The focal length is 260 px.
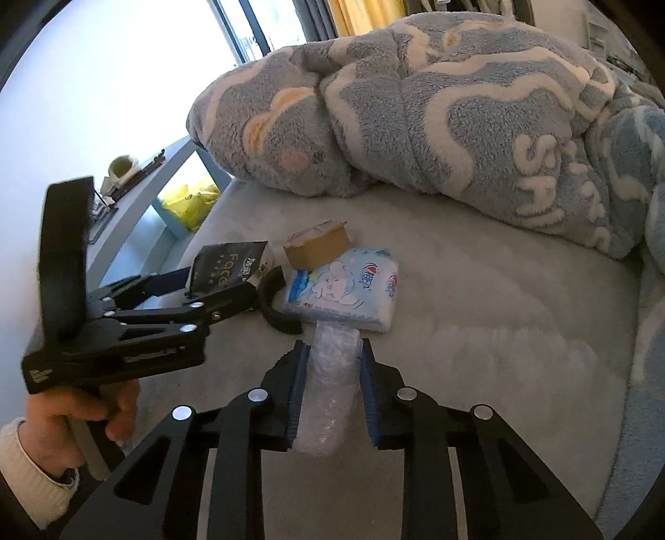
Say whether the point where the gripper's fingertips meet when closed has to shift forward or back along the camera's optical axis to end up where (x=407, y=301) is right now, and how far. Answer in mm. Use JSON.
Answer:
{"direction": "forward", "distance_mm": 37}

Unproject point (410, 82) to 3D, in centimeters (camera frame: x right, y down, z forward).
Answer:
(6.5, -16.4, 15.7)

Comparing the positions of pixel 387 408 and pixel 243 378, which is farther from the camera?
pixel 243 378

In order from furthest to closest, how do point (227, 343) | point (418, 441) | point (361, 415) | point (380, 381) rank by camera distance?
point (227, 343)
point (361, 415)
point (380, 381)
point (418, 441)

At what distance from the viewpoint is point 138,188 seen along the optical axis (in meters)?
0.519

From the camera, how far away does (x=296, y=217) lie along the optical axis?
239mm

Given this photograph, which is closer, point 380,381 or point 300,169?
point 380,381

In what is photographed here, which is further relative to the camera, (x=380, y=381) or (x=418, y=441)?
(x=380, y=381)

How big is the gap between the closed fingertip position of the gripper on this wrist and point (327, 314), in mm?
34

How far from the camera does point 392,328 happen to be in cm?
15.7

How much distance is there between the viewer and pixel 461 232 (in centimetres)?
18.8

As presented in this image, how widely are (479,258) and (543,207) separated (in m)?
0.074

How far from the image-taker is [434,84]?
0.145 m

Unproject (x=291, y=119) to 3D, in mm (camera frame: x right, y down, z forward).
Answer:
(-33, -133, 180)

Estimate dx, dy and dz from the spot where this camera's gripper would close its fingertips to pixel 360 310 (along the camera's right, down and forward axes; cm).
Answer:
(1.6, -1.9, 2.3)

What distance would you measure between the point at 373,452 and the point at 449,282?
0.122m

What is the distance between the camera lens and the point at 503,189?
15.1cm

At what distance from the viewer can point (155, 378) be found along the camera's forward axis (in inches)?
6.50

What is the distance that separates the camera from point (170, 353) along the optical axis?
9.6 centimetres

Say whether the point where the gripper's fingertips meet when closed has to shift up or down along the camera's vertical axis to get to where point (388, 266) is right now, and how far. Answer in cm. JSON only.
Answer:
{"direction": "up", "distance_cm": 4.5}

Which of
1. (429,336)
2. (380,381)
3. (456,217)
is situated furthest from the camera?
(456,217)

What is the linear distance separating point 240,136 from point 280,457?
0.795 ft

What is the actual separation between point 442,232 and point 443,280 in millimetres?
47

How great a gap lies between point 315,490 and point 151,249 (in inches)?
51.04

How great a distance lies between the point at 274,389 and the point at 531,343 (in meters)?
0.154

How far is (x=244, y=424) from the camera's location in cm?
6.0

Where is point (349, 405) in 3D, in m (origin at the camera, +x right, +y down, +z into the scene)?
(0.008, 0.057, 0.107)
